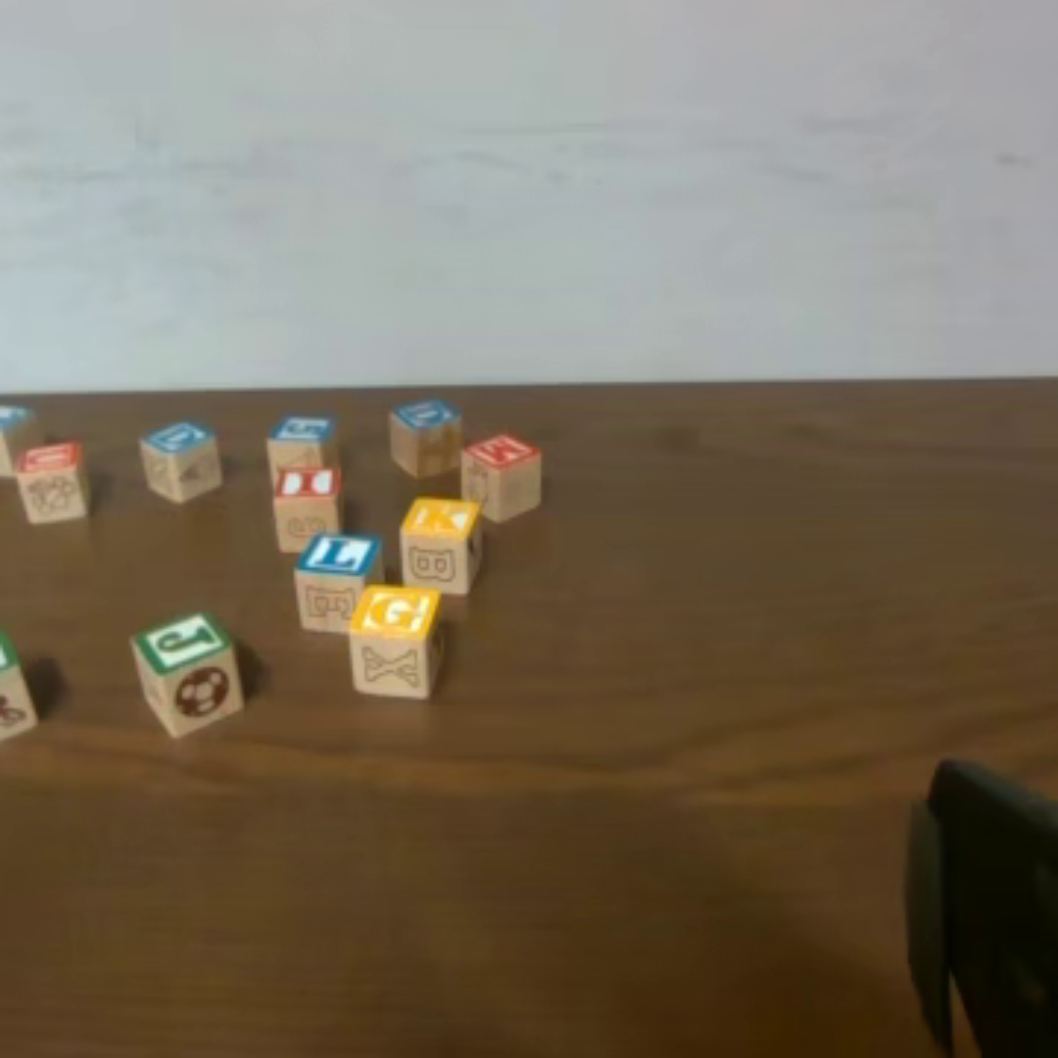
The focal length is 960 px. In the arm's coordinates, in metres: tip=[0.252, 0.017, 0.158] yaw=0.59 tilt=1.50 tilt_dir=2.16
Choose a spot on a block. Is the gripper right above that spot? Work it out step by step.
Block: at (186, 650)
Spot straight below the gripper: below the picture
Gap right in the picture ≈ -0.087 m
Gap up in the picture ≈ 0.216 m
Picture right, in the arm's axes = (cos(yaw), sin(yaw)) = (cos(0.59), sin(0.59)) = (0.831, 0.556)
Picture up, in the arm's axes = (-sin(yaw), cos(yaw)) = (-0.556, 0.831)
Move = gap right × picture right + gap up × picture up = -0.087 × (0.831, 0.556) + 0.216 × (-0.556, 0.831) = (-0.192, 0.131) m
Goal = tip + move = (0.252, 0.017) + (-0.192, 0.131) = (0.060, 0.148) m
Length of the move = √((-0.192)² + 0.131²) = 0.232 m
Lined up (within 0.02 m)? 0.232 ≥ 0.02, so no
